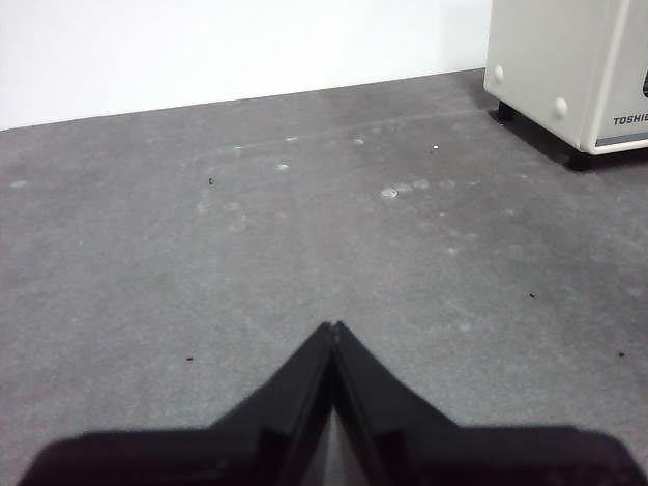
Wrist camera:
Between the spot at pixel (312, 342) and the oven at (573, 65), the one that comes first in depth is the spot at pixel (312, 342).
The spot at pixel (234, 205) lies at roughly 44.0 centimeters from the camera.
The camera depth at the bare grey table at (252, 262) is 36.2 centimeters.
Measured from the camera, the closer of the spot at pixel (269, 322) and the spot at pixel (509, 125) is the spot at pixel (269, 322).
